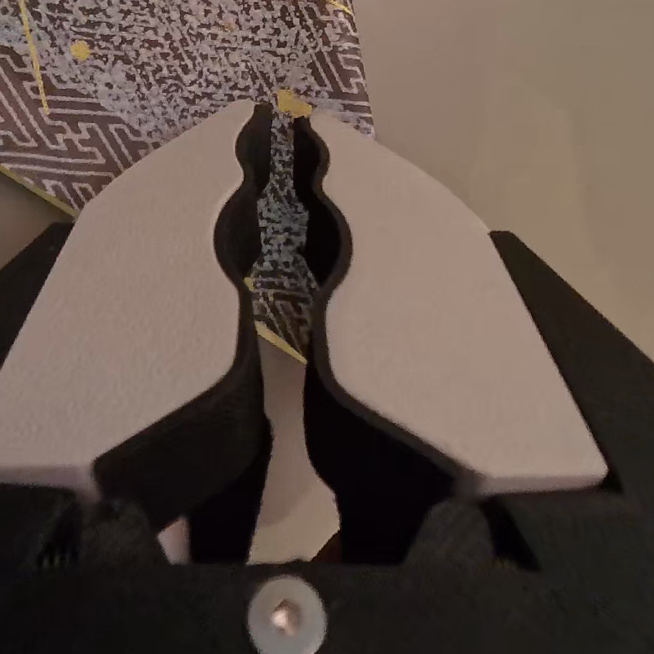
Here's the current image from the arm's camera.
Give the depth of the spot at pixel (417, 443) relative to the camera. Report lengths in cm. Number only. 7.2
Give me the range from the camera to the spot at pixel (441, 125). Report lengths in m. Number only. 0.157
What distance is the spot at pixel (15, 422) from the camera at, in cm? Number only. 6.9
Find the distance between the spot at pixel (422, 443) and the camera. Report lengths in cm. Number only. 7.2
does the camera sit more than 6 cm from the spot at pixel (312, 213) Yes
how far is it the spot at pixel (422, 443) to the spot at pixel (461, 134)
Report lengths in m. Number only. 0.109
